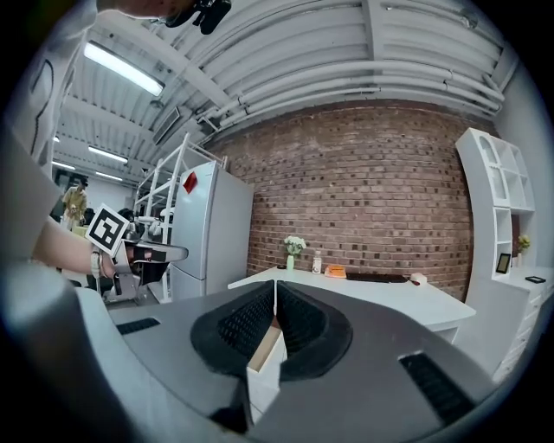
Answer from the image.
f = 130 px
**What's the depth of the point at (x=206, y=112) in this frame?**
144.7 cm

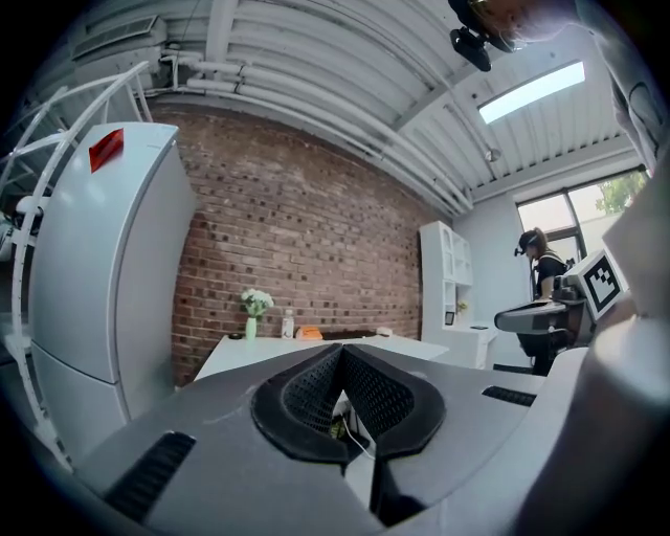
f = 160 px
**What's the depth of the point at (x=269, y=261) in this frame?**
97.3 cm

